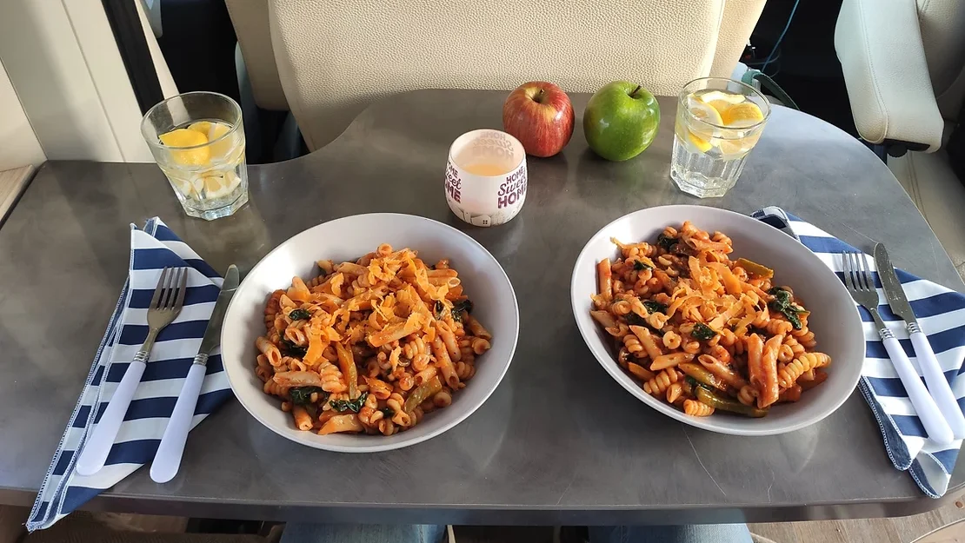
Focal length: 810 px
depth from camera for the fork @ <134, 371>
approx. 607 mm
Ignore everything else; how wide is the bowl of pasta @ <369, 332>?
approx. 229 mm
